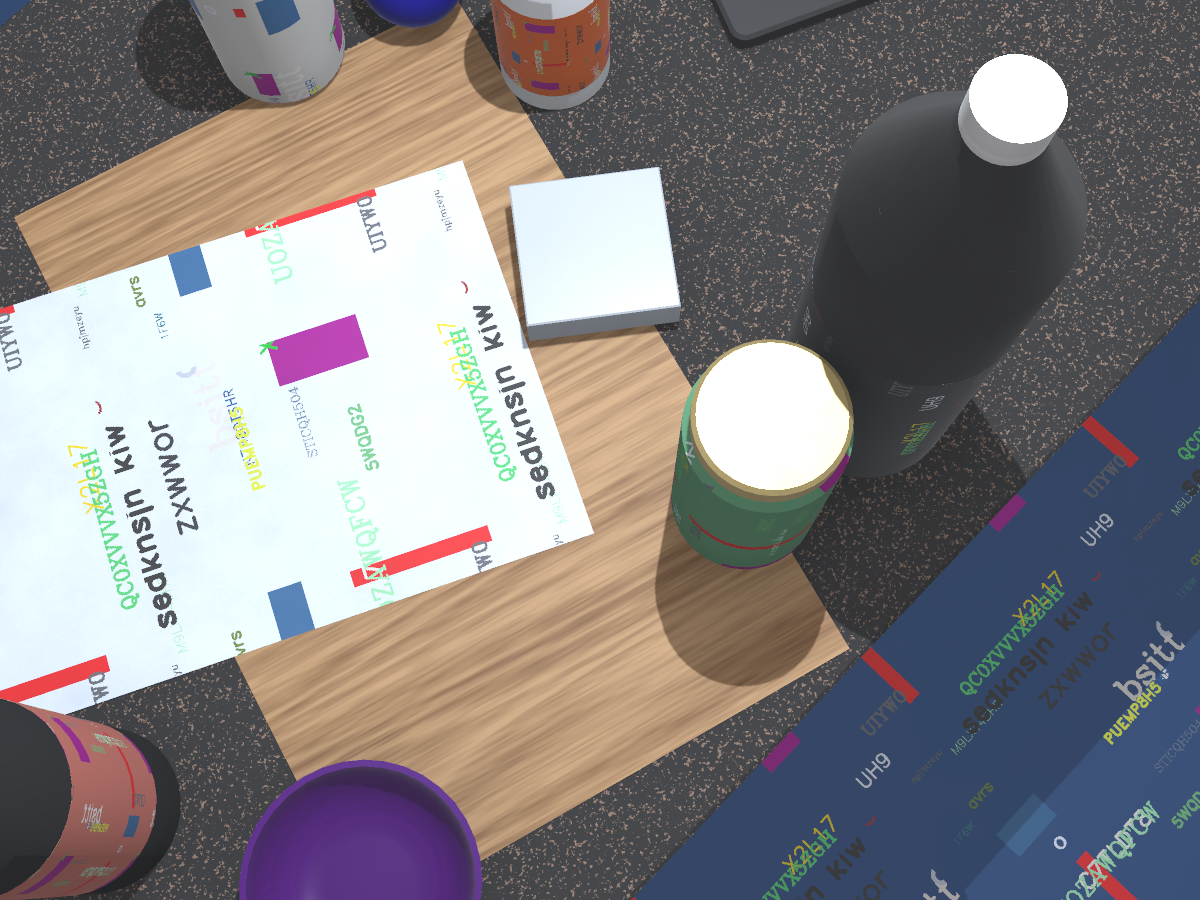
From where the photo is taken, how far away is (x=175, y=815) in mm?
718

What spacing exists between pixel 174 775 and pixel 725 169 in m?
0.407

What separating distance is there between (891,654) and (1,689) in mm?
992

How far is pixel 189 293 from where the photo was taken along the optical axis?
2.593 feet

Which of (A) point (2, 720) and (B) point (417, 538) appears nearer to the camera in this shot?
(A) point (2, 720)

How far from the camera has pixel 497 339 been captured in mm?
782

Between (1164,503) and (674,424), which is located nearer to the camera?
(674,424)

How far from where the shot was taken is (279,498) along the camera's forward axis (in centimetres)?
76.3

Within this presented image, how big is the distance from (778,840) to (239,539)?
0.885m

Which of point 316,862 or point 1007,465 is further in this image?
point 1007,465

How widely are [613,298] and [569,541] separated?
4.77 inches

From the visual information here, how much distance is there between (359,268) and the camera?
793 millimetres

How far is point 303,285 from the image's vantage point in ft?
2.594

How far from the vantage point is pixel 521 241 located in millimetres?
770

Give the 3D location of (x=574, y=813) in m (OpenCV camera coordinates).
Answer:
(-0.012, 0.170, 0.724)

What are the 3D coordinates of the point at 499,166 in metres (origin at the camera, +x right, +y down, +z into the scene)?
(-0.052, -0.148, 0.807)

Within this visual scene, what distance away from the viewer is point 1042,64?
0.476 m
